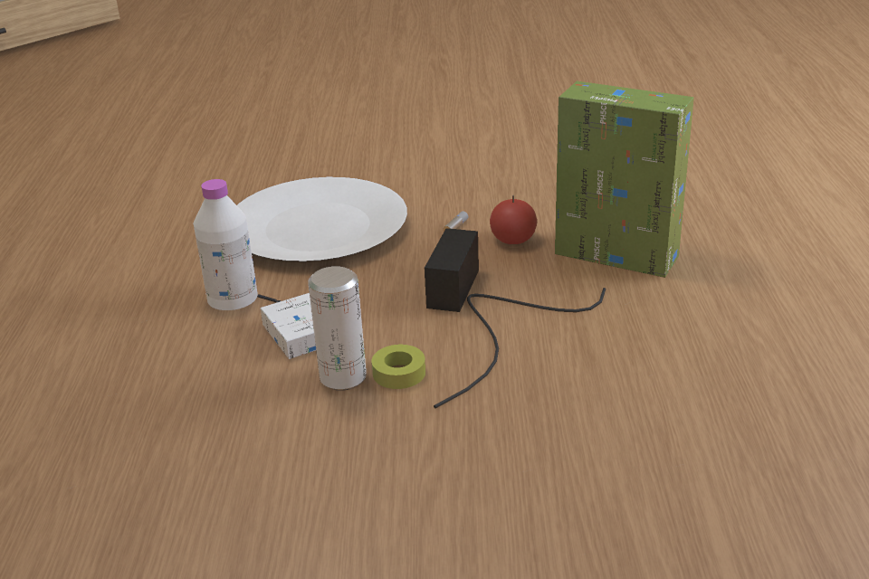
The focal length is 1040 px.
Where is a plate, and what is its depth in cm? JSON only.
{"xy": [321, 218], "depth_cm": 150.7}
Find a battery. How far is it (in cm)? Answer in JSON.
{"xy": [457, 221], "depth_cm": 146.5}
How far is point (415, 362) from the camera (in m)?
1.164
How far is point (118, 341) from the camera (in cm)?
125.9
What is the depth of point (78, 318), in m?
1.307
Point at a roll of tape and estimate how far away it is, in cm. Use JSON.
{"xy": [398, 374], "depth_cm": 114.6}
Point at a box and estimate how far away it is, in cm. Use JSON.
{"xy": [291, 325], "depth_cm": 122.6}
